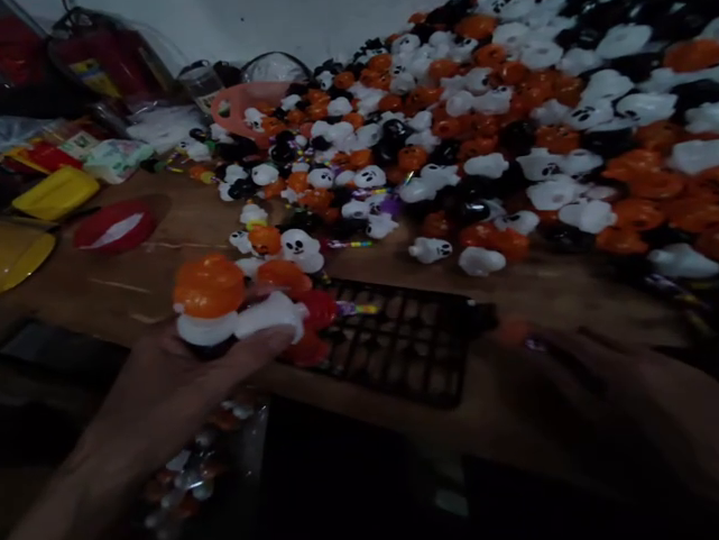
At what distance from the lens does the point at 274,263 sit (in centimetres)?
30.7

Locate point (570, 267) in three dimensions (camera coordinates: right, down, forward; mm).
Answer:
(205, -8, 383)

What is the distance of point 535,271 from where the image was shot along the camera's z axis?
0.387 meters

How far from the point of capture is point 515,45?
0.395 metres

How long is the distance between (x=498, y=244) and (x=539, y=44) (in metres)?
0.312

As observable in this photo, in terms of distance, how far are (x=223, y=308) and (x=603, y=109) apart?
17.24 inches

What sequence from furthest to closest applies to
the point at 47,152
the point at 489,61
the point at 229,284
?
the point at 47,152
the point at 489,61
the point at 229,284

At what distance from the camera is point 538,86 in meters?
0.376

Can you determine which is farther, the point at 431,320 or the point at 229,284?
the point at 431,320

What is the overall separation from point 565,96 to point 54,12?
1.280 m

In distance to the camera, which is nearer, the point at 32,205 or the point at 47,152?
the point at 32,205

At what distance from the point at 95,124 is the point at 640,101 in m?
1.165

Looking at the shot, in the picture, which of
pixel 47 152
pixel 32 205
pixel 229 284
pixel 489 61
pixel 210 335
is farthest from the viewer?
pixel 47 152

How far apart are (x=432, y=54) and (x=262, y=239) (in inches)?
17.87

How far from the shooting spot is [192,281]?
0.539 ft

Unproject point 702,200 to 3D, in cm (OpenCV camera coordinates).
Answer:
(29.1, -8.2, 32.9)

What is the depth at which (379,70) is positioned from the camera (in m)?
0.526

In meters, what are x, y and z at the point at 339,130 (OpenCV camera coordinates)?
(-0.028, -0.258, 0.455)

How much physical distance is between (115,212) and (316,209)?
1.511ft

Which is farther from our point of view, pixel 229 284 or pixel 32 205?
pixel 32 205

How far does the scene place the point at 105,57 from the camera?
78.7cm

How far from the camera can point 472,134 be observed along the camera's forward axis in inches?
16.52

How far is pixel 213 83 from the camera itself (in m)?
0.669
